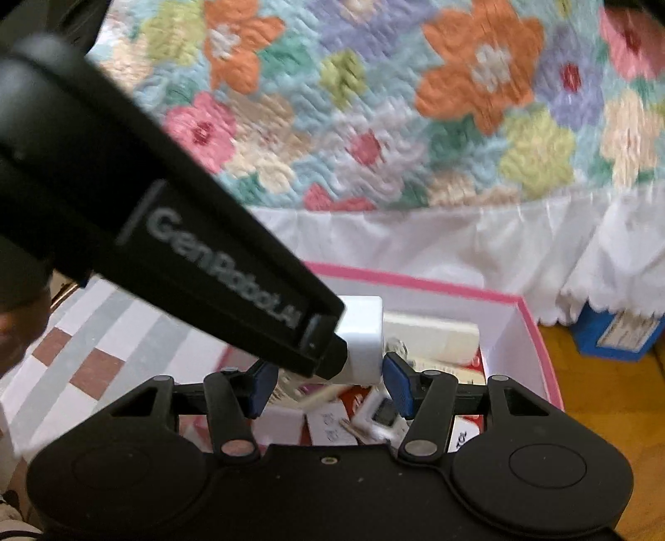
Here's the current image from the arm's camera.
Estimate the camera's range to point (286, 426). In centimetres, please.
26 centimetres
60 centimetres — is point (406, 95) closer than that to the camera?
yep
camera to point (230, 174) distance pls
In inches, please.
18 inches
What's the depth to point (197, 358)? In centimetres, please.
36 centimetres
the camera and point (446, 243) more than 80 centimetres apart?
nope
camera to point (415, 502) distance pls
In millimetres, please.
43 millimetres
